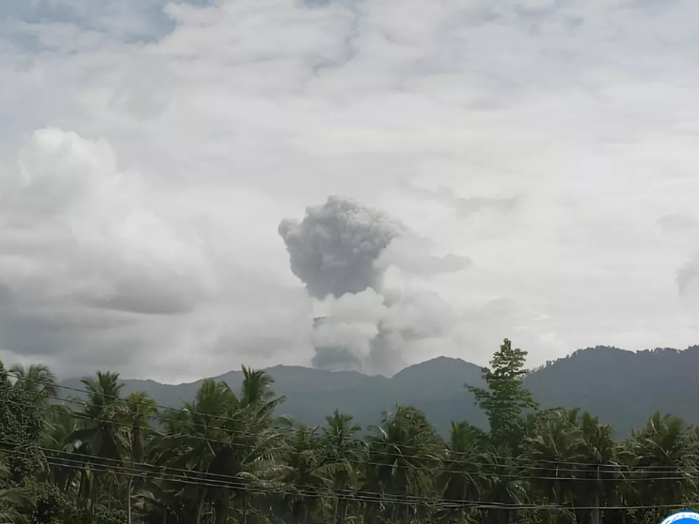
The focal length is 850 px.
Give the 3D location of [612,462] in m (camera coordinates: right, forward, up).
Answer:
(19.38, 63.22, -14.85)

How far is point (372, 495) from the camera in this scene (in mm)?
67599

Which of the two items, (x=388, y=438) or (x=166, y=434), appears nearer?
(x=166, y=434)

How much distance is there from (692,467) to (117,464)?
42.2 m

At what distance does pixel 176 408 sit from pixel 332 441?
1600 centimetres

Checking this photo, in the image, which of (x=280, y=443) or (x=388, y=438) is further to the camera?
(x=388, y=438)

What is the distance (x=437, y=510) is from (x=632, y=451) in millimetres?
17369

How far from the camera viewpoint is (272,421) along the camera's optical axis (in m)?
55.7

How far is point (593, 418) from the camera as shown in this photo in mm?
66930

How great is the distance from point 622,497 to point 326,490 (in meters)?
23.3

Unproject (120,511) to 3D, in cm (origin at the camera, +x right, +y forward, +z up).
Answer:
(-1537, 5702, -1678)

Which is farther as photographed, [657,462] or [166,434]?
[657,462]

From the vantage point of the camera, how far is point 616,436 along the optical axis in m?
76.5

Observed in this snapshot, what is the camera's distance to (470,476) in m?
71.7

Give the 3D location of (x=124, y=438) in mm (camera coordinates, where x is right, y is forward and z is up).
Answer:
(-14932, 56305, -11711)

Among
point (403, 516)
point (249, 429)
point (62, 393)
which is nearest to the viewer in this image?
point (249, 429)

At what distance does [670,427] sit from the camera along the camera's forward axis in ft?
216

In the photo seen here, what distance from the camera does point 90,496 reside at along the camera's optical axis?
71.5m

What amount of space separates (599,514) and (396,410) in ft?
55.2

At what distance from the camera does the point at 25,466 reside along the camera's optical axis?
5384 cm

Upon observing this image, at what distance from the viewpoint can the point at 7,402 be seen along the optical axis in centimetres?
5367

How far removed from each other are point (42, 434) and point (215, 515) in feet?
42.1

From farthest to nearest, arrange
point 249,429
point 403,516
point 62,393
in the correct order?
point 403,516, point 62,393, point 249,429
